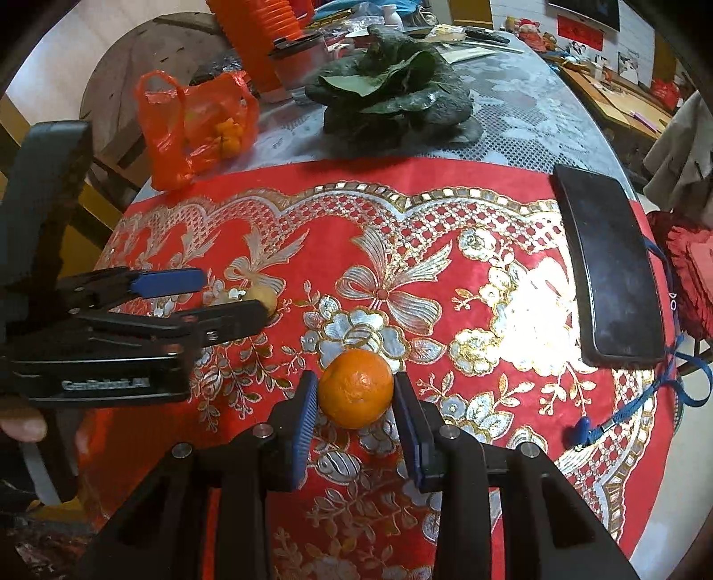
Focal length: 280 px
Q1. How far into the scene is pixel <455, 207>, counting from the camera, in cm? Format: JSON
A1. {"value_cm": 17.7}

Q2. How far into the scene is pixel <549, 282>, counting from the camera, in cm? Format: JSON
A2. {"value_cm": 13.7}

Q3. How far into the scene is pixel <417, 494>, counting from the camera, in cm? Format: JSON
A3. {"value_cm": 11.5}

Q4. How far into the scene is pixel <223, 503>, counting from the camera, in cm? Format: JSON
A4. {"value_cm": 4.7}

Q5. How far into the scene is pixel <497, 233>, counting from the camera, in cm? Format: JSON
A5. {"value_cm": 16.0}

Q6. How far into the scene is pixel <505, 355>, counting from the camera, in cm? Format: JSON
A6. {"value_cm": 13.1}

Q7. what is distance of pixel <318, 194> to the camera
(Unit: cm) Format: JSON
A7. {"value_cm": 22.2}

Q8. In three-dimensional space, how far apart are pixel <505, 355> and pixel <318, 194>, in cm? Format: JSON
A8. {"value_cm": 19.1}

